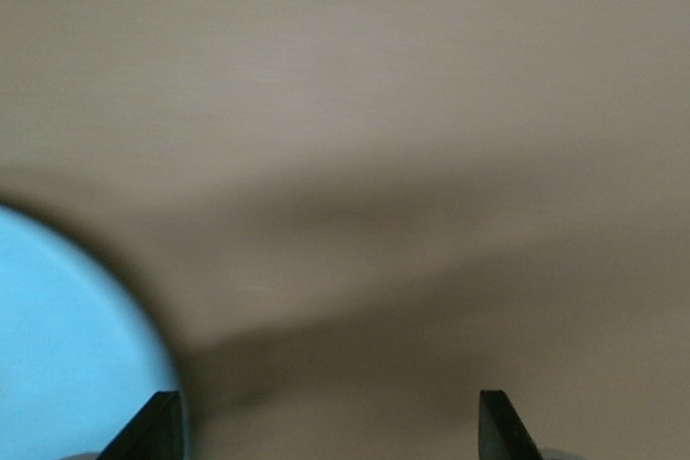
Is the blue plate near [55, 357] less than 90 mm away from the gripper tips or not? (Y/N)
N.
